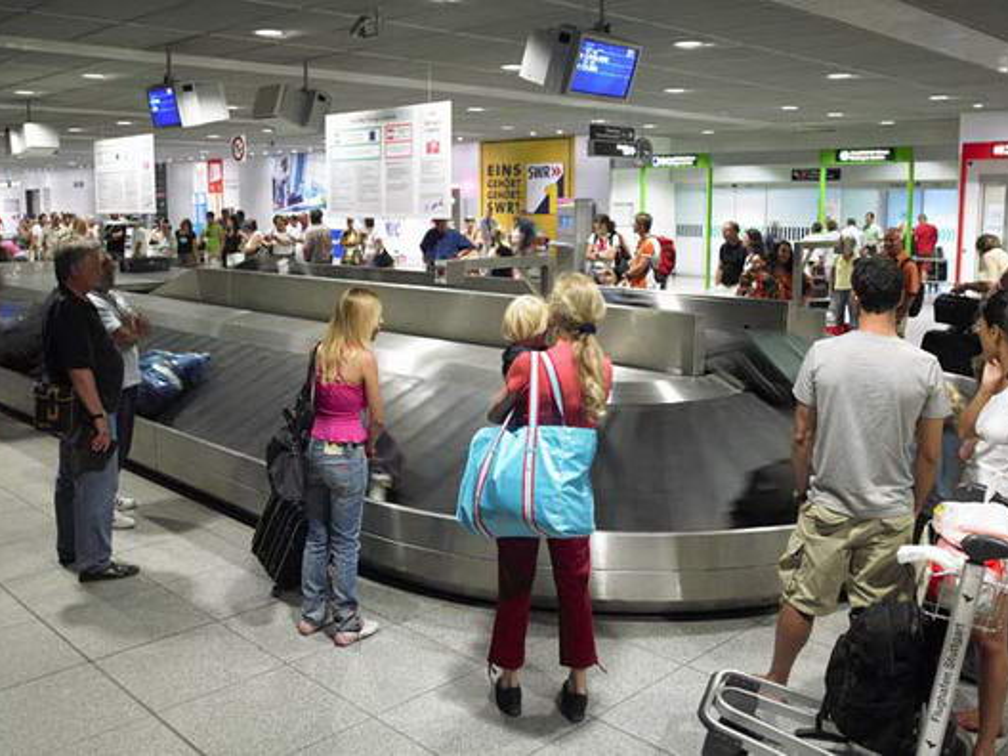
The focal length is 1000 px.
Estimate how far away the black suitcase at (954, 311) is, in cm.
754.3
